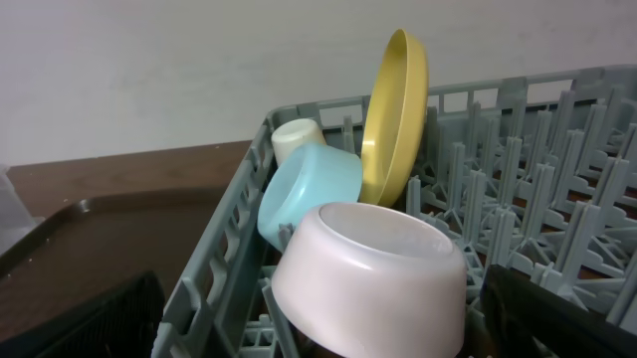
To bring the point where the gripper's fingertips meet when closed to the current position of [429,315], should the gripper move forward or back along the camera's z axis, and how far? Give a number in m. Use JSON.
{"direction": "forward", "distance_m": 0.057}

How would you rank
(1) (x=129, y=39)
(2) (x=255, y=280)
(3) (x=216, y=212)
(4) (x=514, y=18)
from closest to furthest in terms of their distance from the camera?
(3) (x=216, y=212) < (2) (x=255, y=280) < (4) (x=514, y=18) < (1) (x=129, y=39)

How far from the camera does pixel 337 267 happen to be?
0.521 ft

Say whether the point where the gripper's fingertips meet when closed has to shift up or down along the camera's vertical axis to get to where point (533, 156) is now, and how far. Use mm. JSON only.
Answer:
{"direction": "up", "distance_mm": 60}

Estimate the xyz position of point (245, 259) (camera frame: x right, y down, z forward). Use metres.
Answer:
(-0.061, 0.071, 0.282)

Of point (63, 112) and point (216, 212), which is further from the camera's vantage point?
point (63, 112)

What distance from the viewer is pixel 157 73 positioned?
59.1cm

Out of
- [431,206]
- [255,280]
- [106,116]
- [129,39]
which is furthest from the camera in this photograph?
[106,116]

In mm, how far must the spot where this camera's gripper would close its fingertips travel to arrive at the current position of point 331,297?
67

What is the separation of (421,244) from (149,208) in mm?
421

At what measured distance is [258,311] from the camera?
278mm

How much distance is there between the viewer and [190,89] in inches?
23.75

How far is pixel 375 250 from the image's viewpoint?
0.526ft

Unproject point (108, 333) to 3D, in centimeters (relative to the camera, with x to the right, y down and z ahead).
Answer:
(-4.6, 3.5, 7.2)

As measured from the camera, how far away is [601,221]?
0.936ft

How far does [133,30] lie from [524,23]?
0.648 metres

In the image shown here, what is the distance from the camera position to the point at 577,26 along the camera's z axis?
502mm

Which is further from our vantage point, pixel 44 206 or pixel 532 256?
pixel 44 206

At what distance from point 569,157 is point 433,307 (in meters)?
0.279

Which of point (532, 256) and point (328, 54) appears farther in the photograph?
point (328, 54)

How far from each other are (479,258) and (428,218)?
0.063 meters

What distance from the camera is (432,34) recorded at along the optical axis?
52.4 centimetres

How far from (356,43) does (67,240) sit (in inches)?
20.51

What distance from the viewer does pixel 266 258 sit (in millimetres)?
325

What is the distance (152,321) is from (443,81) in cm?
58.1

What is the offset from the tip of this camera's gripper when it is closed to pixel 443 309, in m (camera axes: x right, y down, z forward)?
(0.062, 0.029, 0.060)

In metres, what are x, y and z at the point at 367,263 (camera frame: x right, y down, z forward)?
(0.025, 0.041, 0.154)
